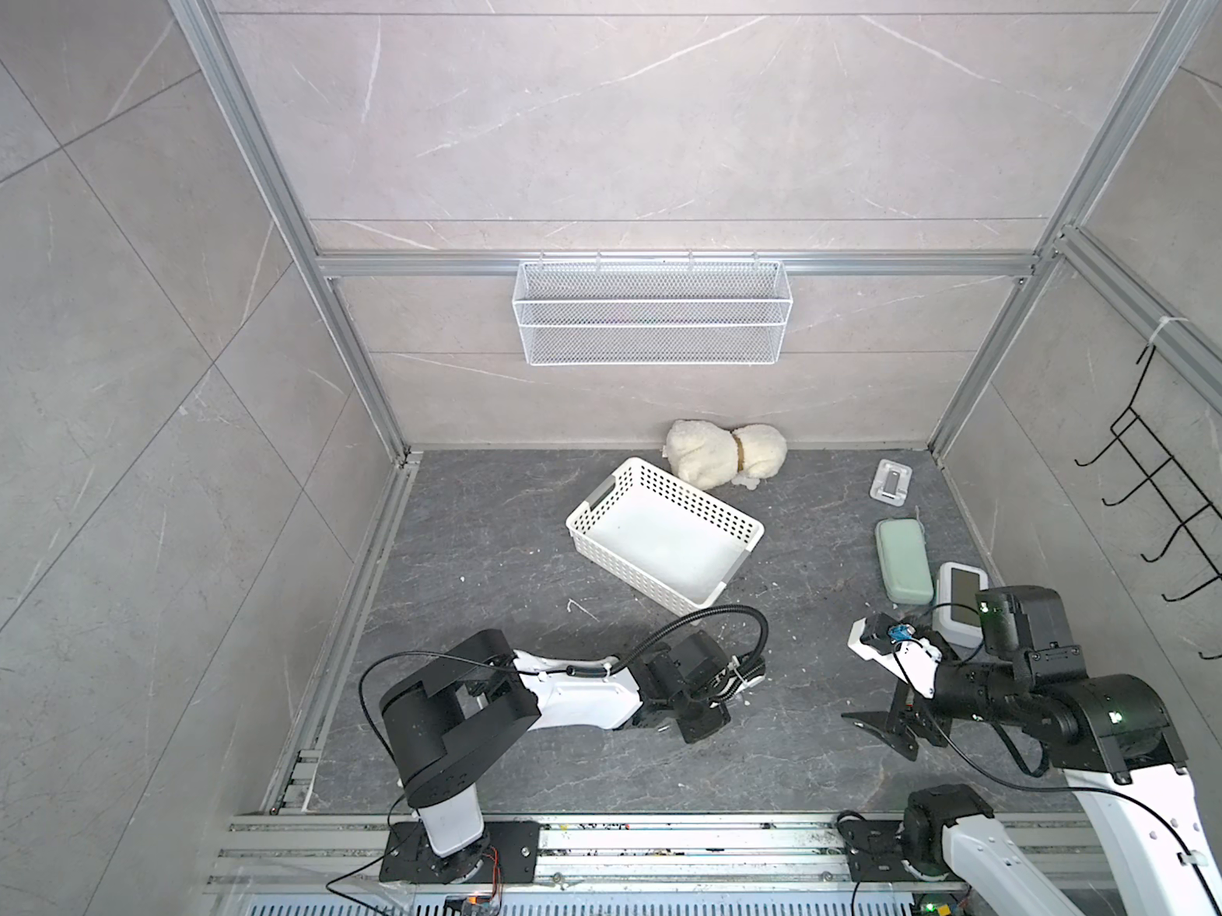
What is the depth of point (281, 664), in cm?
89.2
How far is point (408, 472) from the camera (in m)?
1.225
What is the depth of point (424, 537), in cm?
108.8
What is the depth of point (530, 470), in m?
1.199
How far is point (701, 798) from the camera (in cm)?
79.7
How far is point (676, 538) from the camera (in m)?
1.088
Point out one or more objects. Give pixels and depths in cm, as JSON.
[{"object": "small clear plastic case", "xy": [892, 477], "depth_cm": 115.9}, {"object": "cream plush toy", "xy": [706, 455], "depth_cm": 108.8}]
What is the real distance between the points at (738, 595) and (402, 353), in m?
0.780
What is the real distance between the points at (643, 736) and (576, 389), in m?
0.679
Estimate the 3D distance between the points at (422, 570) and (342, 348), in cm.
43.2
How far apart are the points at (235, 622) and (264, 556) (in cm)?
10.6
